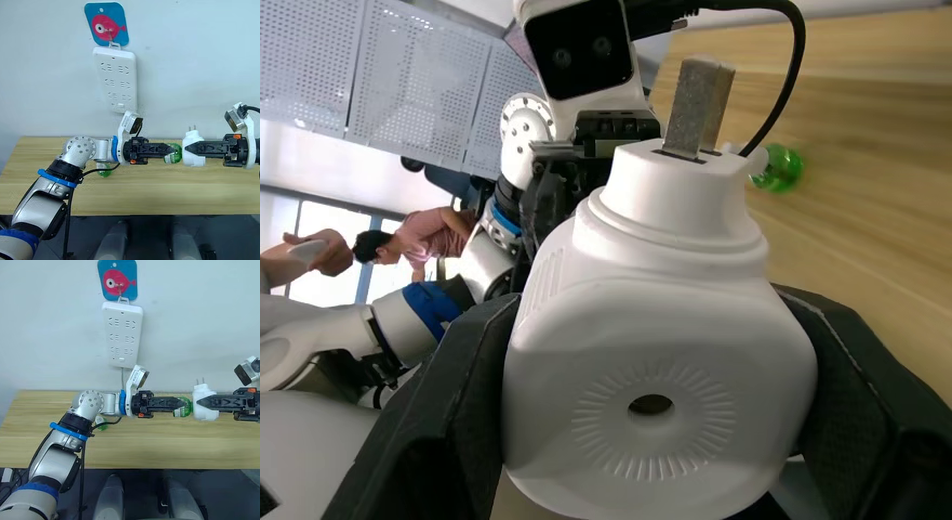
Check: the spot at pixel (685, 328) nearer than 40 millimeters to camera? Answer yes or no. no
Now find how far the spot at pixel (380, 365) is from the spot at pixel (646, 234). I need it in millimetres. 339 millimeters
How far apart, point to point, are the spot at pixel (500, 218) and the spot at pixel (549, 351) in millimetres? 296 millimeters
